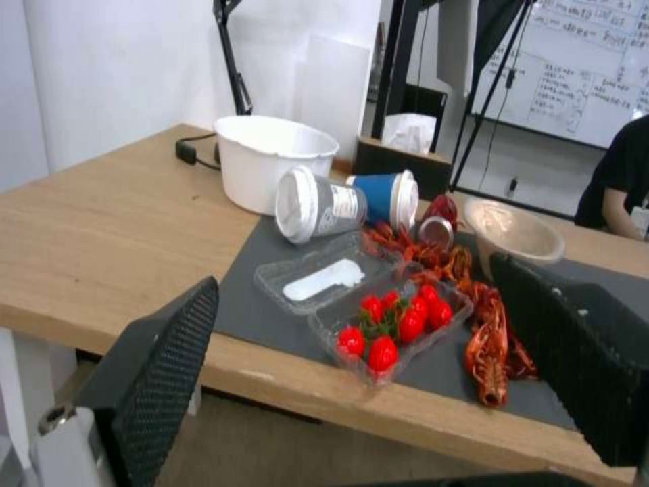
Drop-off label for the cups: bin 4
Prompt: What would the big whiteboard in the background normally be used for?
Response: It is normally used for writing notes or plans with markers that can be wiped off.

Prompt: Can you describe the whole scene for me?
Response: A robot's open black gripper reaches toward a light wooden table partly covered by a dark grey mat. On the table are a clear container of red fruit, reddish crayfish-like items, two lidded cups, a white tub and a pale bowl. Behind it are a white wall, a whiteboard with writing and part of a person in dark clothing.

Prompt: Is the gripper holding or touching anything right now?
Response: No, the black gripper fingers are open with nothing held between them.

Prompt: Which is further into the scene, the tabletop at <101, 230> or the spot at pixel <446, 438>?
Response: tabletop at <101, 230>

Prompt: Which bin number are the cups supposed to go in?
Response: The cups are supposed to go in bin 4.

